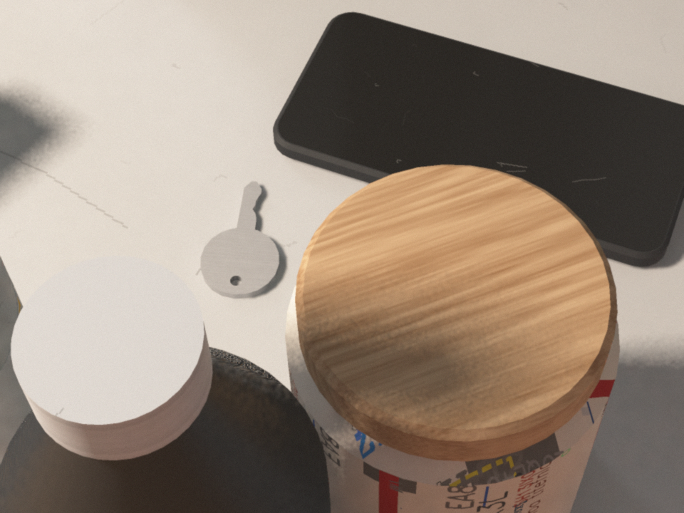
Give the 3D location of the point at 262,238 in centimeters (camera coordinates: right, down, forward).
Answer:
(-2.7, -0.6, 45.3)

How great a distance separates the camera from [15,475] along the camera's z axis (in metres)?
0.241

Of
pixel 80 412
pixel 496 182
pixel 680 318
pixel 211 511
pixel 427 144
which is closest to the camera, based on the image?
pixel 80 412

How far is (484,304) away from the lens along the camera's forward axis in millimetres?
314

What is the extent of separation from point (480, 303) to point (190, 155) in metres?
0.191

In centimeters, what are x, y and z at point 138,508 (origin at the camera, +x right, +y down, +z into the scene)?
(-3.4, 4.2, 22.0)

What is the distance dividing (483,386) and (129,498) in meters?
0.108

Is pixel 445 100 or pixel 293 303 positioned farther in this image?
pixel 445 100

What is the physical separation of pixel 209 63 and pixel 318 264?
0.655 feet

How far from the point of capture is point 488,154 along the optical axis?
46.4cm

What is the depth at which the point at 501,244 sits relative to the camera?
1.060ft

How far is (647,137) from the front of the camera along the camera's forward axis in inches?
18.38

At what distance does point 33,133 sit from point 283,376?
0.453ft

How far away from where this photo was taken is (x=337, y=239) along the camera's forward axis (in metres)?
0.325

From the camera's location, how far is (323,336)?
1.018 ft

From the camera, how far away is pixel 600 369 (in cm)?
30.7
